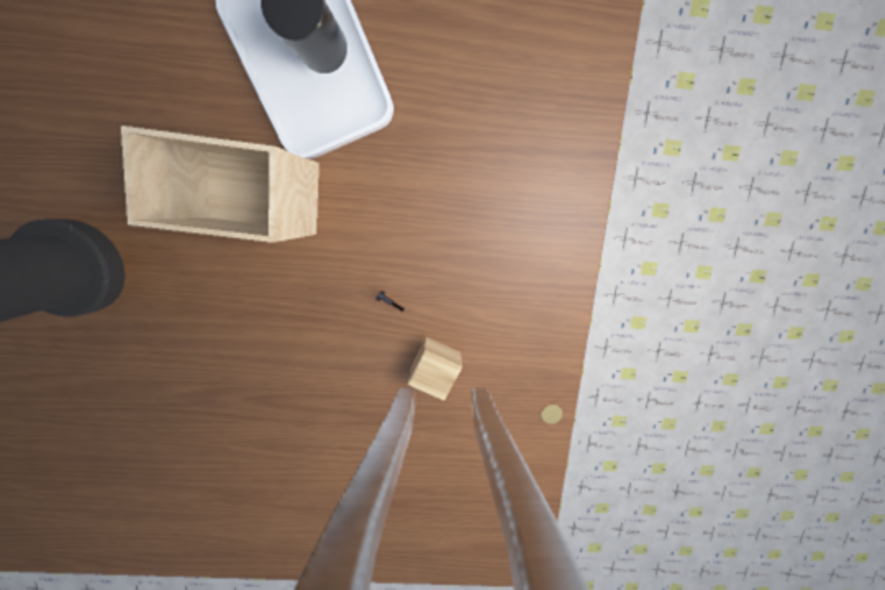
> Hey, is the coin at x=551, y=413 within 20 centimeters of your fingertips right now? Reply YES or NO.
NO
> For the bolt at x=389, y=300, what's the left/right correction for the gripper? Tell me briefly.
My estimate is 5.4 centimeters to the left.
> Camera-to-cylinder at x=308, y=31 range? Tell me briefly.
The cylinder at x=308, y=31 sits about 25.2 centimeters away.
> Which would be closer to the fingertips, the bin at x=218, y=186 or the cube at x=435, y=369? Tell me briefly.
the cube
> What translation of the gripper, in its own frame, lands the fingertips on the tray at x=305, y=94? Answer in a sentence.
Travel 11.9 centimeters to the left, 16.1 centimeters up and 22.6 centimeters forward.
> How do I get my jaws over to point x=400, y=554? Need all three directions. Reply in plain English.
5.5 centimeters to the left, 33.6 centimeters down and 19.8 centimeters forward, gripper frame.
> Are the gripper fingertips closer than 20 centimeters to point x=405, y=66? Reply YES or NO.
NO
